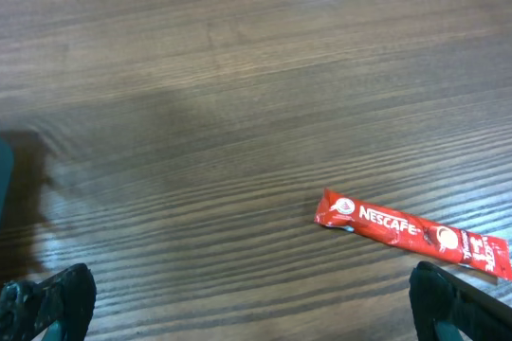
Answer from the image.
- What's the depth of the red sachet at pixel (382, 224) in this frame?
A. 10 inches B. 27 inches C. 16 inches D. 46 inches
- A. 10 inches
- Give the horizontal offset in the image from the fingertips to the red sachet.
A. right 4 inches B. left 4 inches
- A. right 4 inches
